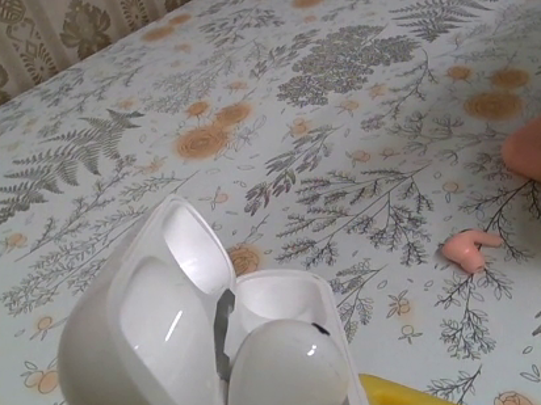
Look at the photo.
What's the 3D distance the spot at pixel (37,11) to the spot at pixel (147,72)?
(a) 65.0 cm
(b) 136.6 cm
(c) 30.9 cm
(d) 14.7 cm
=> d
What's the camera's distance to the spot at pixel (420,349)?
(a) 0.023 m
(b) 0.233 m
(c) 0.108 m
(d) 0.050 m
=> b
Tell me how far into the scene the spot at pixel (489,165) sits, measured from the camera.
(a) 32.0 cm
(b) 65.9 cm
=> a
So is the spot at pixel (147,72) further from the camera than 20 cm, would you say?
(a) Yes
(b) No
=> a
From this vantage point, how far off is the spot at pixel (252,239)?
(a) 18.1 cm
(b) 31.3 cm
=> b
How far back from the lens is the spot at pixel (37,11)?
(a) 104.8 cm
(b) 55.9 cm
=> b
